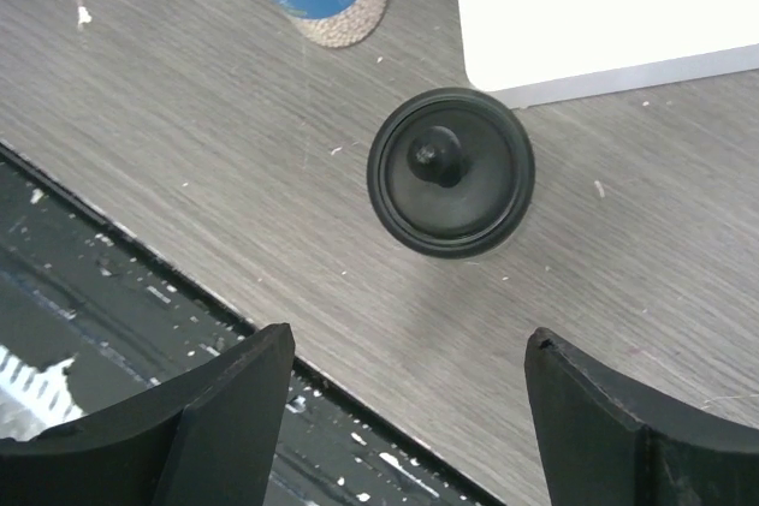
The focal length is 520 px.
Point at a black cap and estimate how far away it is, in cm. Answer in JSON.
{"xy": [451, 160], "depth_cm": 15.3}
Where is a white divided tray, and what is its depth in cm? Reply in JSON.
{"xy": [568, 40], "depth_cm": 24.3}
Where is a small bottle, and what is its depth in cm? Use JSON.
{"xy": [333, 10], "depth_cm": 25.8}
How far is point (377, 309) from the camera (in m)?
0.303
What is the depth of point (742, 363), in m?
0.272
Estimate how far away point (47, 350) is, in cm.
33.6
